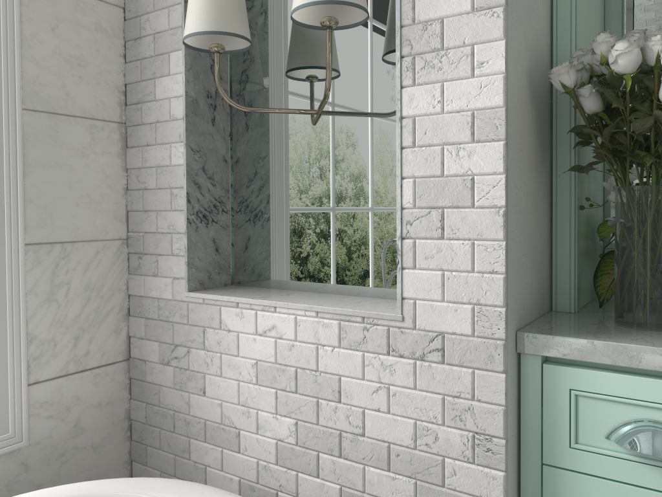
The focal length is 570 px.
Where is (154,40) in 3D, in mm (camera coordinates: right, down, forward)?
(-534, -557, 1736)

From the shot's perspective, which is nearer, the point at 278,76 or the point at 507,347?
the point at 507,347

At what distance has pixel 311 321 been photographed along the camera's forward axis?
1.42m

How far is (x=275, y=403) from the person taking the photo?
150cm

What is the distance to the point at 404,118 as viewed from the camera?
4.17ft

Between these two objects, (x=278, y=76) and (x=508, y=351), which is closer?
(x=508, y=351)

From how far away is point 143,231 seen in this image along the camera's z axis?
1787mm

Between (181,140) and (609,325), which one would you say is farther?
(181,140)

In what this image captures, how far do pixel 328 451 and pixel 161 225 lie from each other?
820 millimetres

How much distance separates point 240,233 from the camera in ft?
5.91

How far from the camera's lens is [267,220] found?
173 centimetres

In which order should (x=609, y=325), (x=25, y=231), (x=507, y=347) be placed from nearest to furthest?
(x=507, y=347) → (x=609, y=325) → (x=25, y=231)

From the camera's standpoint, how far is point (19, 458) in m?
1.55

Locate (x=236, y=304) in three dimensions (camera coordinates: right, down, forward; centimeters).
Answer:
(-26, 22, 157)

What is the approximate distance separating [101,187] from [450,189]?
110 cm

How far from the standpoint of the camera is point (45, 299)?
161 centimetres

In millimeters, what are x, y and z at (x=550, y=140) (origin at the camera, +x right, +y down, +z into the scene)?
(553, -212, 1443)

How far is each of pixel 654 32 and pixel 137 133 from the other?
1.42 m

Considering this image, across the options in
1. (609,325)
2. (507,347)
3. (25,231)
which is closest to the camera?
(507,347)

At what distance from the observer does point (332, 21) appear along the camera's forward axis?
51.8 inches

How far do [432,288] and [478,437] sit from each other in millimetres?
318

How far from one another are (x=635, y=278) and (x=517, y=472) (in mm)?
485

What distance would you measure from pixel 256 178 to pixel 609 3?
1.19 m
